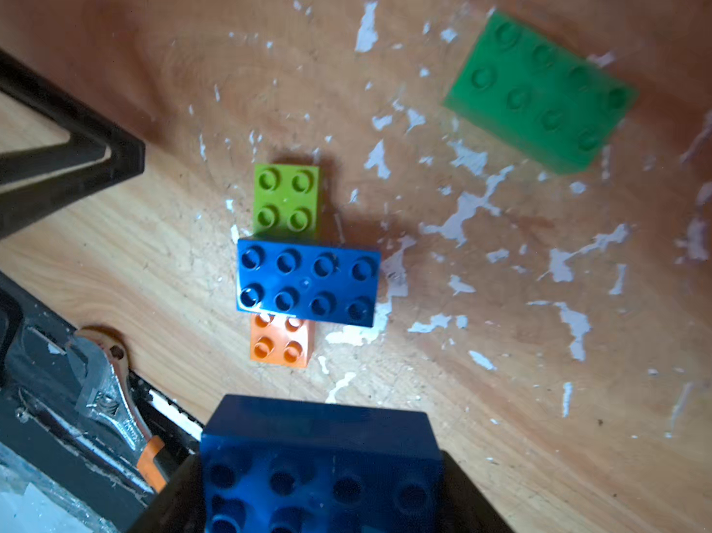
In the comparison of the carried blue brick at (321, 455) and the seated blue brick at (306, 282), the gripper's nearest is the carried blue brick.
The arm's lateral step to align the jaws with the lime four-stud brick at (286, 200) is 0.018 meters left.
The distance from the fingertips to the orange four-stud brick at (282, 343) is 0.083 meters.
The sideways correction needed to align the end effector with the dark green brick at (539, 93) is 0.087 meters right.
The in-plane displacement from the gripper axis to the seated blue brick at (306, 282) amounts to 0.007 meters left and 0.025 meters up.
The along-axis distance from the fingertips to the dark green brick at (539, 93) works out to 0.087 meters.
